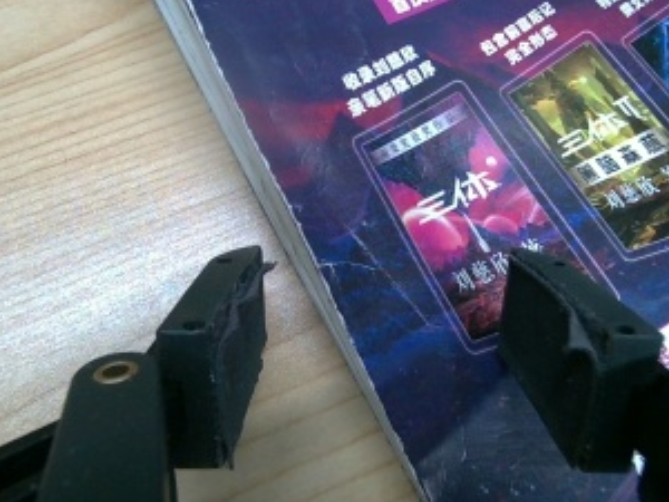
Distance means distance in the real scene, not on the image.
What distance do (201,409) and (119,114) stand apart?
0.088 metres

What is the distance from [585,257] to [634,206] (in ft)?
0.055

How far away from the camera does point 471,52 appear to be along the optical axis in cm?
11.6

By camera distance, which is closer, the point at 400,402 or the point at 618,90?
the point at 400,402

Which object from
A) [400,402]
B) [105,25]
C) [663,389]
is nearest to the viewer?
[663,389]

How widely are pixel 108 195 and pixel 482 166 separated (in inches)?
3.41

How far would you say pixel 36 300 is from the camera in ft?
0.344

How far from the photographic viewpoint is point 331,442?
10.1 cm

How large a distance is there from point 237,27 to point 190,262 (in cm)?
5.5

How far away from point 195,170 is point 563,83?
0.299ft

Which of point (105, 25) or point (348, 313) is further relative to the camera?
point (105, 25)

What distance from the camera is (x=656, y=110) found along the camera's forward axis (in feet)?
0.382

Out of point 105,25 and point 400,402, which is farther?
point 105,25

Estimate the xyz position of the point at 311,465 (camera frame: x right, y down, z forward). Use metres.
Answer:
(-0.005, 0.044, 0.099)

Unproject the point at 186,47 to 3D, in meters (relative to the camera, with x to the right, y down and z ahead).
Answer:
(-0.039, -0.054, 0.129)

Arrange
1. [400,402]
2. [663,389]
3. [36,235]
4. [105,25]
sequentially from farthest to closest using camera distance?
[105,25]
[36,235]
[400,402]
[663,389]

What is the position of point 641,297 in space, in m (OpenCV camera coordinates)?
(0.063, 0.010, 0.098)

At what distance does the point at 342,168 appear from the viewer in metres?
0.101

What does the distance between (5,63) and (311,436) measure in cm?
12.1

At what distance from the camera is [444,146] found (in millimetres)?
104

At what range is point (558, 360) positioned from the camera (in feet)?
0.243

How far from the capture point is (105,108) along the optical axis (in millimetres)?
124

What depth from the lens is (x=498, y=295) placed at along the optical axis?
0.095 metres
